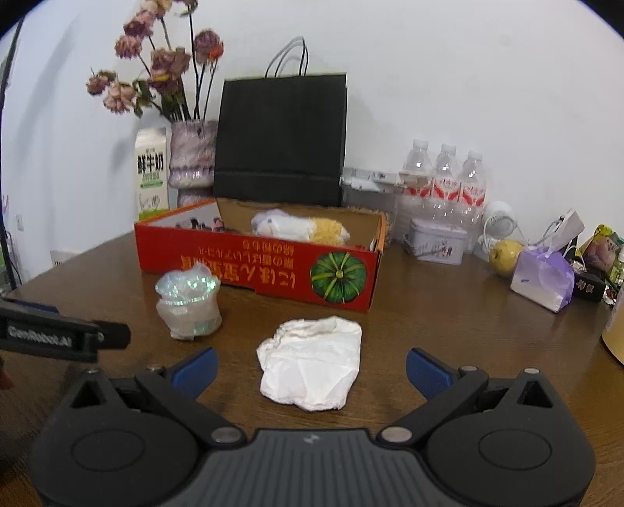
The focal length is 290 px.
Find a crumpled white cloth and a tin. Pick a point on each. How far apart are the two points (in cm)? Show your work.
Crumpled white cloth: pixel (312, 361), depth: about 21.3 cm
Tin: pixel (437, 244), depth: about 48.5 cm
Difference across the image: about 25.7 cm
Depth difference = 48.5 - 21.3 = 27.2 cm
Distance = sqrt(difference across the image^2 + depth difference^2) = sqrt(25.7^2 + 27.2^2) = 37.4 cm
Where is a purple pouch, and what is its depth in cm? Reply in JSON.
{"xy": [544, 281], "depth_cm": 34.3}
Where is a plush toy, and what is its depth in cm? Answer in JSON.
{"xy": [300, 228], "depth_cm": 35.5}
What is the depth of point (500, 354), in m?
0.246
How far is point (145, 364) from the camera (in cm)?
20.5
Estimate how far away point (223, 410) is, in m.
0.176
